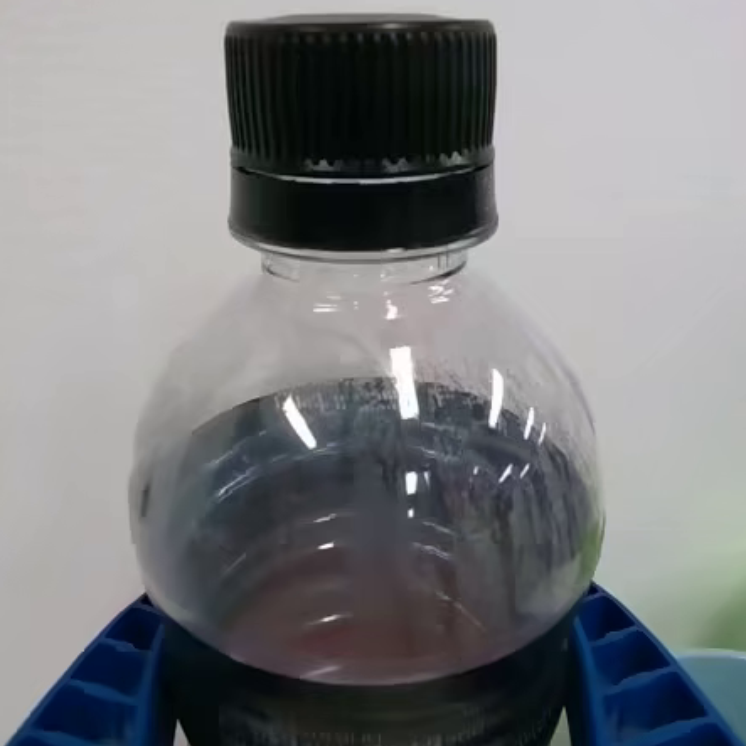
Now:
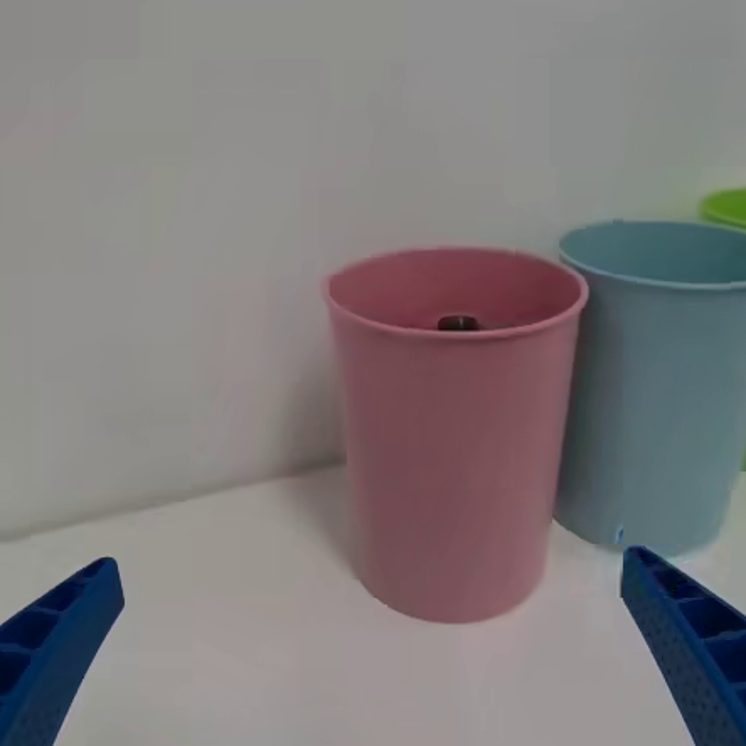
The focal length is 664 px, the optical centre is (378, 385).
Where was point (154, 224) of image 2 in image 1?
out of view
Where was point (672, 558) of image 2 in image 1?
out of view
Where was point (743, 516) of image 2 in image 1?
out of view
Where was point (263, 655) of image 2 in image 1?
out of view
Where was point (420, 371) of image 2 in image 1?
out of view
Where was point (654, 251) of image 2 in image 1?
[735, 701]
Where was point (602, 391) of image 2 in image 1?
out of view
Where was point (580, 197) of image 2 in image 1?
[607, 564]
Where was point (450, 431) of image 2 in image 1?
out of view
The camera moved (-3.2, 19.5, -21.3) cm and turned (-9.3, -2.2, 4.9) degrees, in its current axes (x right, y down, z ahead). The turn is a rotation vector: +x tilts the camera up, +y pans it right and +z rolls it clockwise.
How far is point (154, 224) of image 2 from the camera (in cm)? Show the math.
Same point in image 1: out of view, so can't triangulate
Depth by eye ≈ 49.5 cm
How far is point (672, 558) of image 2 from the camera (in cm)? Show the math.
Same point in image 1: out of view, so can't triangulate
Depth by eye ≈ 52.1 cm
